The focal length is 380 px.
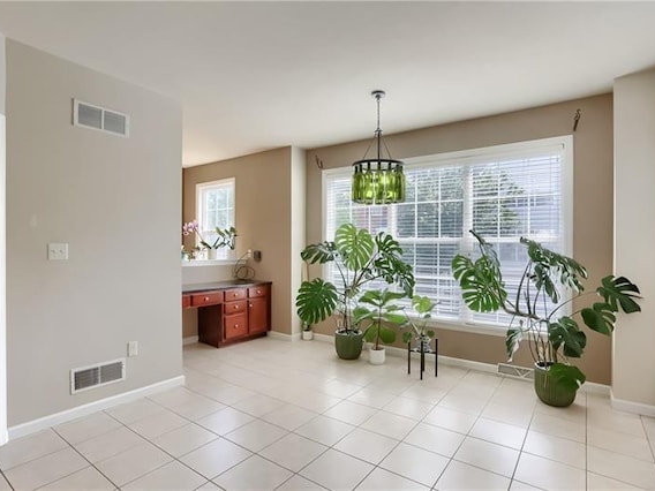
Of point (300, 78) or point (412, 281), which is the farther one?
point (412, 281)

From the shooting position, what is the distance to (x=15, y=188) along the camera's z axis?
2535 mm

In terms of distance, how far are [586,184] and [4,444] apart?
4.91 m

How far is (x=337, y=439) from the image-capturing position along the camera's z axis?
8.31 ft

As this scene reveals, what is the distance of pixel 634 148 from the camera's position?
9.65 ft

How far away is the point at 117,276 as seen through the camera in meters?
3.10

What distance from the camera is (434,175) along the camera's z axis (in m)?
4.31

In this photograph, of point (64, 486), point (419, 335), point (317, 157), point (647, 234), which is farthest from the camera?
point (317, 157)

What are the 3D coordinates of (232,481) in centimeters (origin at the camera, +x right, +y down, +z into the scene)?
(-53, 130, 208)

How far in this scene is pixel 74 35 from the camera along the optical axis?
244cm

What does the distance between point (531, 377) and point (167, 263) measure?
3.61 meters

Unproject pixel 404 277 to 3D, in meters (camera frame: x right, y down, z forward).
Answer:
(0.83, 0.35, 4.10)

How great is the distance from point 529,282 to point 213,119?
11.9ft

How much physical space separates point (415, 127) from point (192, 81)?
96.6 inches

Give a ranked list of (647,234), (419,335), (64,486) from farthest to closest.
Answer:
1. (419,335)
2. (647,234)
3. (64,486)

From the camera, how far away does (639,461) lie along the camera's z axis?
2.26 m

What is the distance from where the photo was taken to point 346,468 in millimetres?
2201

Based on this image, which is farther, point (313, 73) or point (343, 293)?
point (343, 293)

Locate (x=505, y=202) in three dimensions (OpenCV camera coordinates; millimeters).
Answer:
(1810, -439, 3831)

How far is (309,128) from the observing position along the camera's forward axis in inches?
173

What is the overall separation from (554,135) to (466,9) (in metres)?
1.98

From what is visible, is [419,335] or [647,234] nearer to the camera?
[647,234]

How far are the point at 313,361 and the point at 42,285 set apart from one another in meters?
2.68
